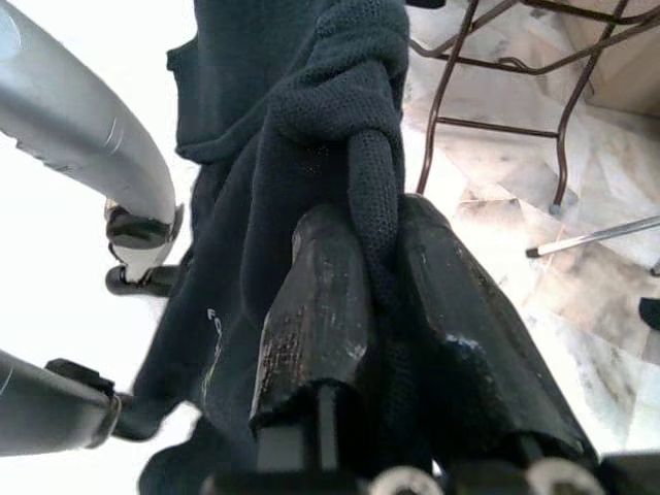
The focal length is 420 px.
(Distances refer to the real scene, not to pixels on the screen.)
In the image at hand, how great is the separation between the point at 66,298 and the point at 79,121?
631mm

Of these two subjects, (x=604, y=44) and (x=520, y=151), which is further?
(x=520, y=151)

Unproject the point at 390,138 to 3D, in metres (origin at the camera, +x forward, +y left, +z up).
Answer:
(0.082, -0.012, 0.021)

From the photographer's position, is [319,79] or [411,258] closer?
[411,258]

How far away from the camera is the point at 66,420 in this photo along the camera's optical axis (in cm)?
40.7

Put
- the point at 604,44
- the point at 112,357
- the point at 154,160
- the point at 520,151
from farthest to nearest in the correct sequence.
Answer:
the point at 520,151 → the point at 604,44 → the point at 112,357 → the point at 154,160

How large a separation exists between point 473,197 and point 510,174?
0.17 metres

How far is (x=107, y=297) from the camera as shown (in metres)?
0.84

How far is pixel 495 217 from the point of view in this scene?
43.55 inches

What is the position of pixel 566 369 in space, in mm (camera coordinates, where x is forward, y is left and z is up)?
(949, -547, -286)

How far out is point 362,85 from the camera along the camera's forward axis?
0.272 feet

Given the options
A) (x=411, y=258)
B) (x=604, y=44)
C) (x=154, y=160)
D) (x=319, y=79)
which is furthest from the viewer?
(x=604, y=44)

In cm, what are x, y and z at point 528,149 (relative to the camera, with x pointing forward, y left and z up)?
(125.7, -60.9, 28.9)

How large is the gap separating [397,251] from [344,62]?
4.2cm

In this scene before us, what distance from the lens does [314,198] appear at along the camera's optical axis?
3.74 inches

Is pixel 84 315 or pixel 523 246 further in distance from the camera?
pixel 523 246

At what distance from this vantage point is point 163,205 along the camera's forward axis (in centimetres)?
45.8

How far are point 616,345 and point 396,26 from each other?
1.17m

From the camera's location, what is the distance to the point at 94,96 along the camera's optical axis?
1.071ft

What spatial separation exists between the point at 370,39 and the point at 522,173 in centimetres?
125.6

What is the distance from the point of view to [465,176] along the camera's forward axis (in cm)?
115.1

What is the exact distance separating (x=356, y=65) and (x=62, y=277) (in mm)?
930

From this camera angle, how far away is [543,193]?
1.18 metres
